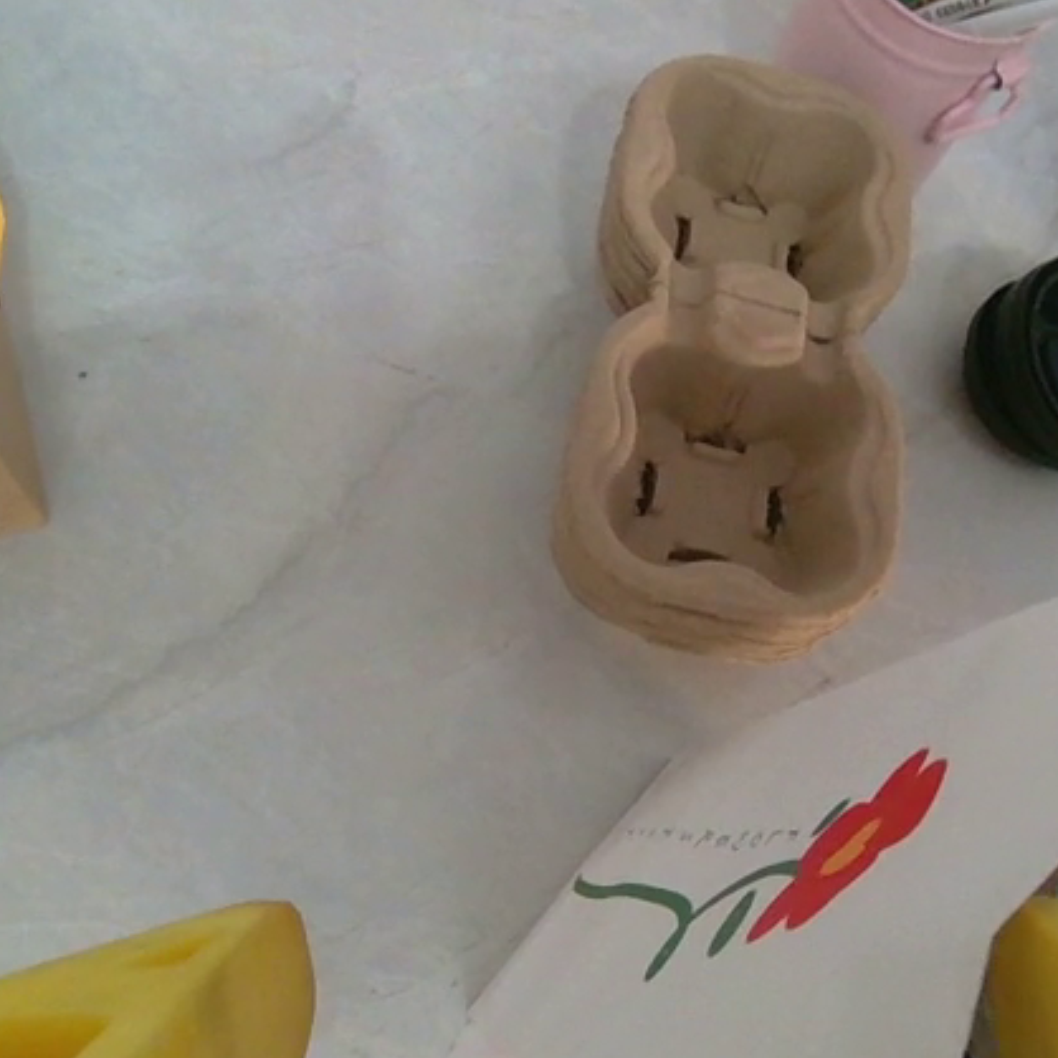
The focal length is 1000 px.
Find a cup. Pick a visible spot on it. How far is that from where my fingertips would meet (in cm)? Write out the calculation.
Where the fingertips would meet: pixel (649, 954), depth ~ 9.3 cm
Cup: pixel (940, 82), depth ~ 37.6 cm
Ahead = object depth - fingertip depth = 37.6 - 9.3 = 28.3 cm
Right of the fingertips ~ 11.3 cm
Down from the fingertips ~ -22.4 cm
Distance = sqrt(ahead**2 + right**2 + down**2) = sqrt(28.3**2 + 11.3**2 + (-22.4)**2) = 37.8 cm
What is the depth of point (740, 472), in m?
0.354
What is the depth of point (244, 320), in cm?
37.0
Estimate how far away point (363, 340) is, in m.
0.381
